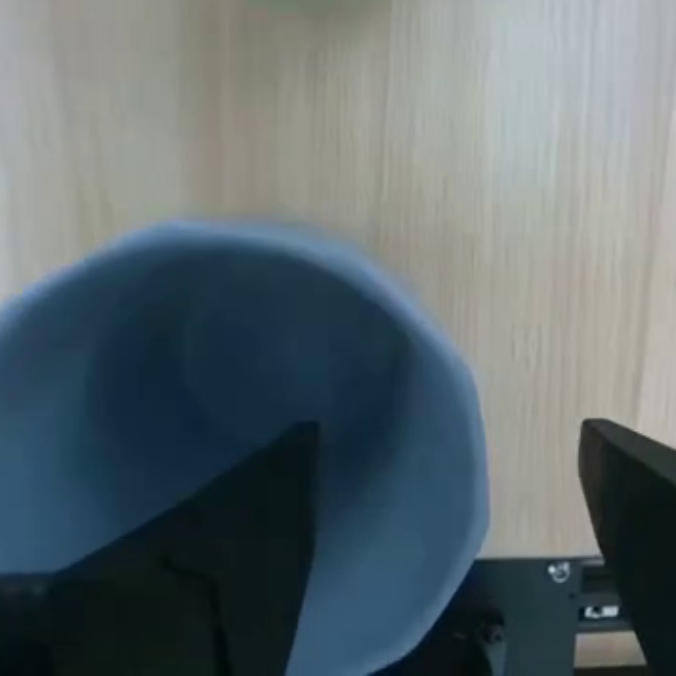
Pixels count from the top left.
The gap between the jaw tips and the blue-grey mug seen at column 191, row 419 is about 4.2 inches.
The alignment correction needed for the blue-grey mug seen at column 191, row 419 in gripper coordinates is 2.8 inches to the left and 1.4 inches down.
